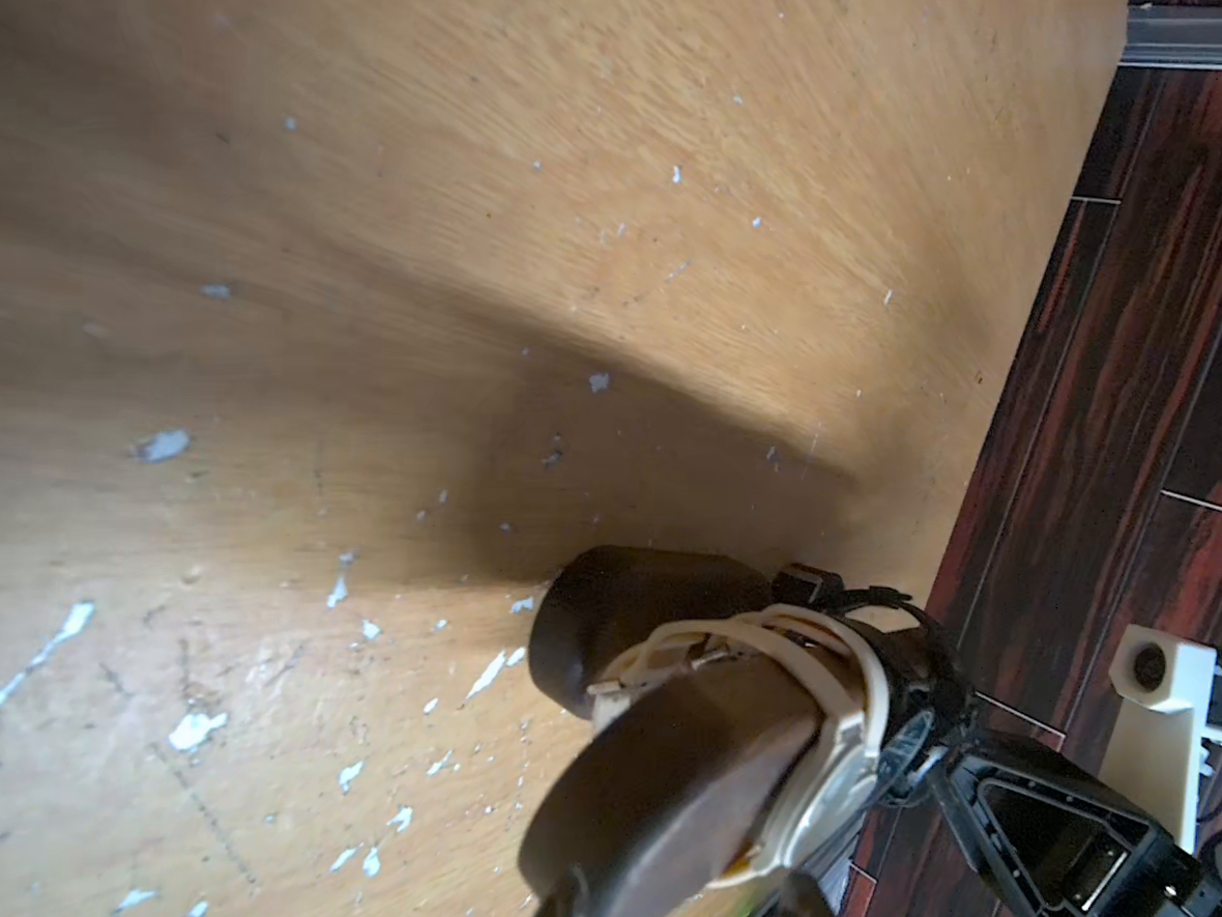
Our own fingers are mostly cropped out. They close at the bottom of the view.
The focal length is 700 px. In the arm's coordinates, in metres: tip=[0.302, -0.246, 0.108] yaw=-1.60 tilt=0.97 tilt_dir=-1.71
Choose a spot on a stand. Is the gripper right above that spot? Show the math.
Stand: at (664, 809)
Spot straight below the gripper: (287, 627)
Offset right in the image ≈ 0.017 m
Offset up in the image ≈ -0.011 m
Image right, in the arm's axes = (cos(yaw), sin(yaw)) = (cos(-1.60), sin(-1.60)) = (-0.029, -1.000)
Image up, in the arm's axes = (-sin(yaw), cos(yaw)) = (1.000, -0.029)
Move = offset right × image right + offset up × image up = 0.017 × (-0.029, -1.000) + (-0.011) × (1.000, -0.029) = (-0.011, -0.017) m
New position = tip + move = (0.302, -0.246) + (-0.011, -0.017) = (0.291, -0.263) m
Length of the move = √((-0.011)² + (-0.017)²) = 0.02025 m
Lined up (within 0.02 m)? 0.02025 ≥ 0.02, so no
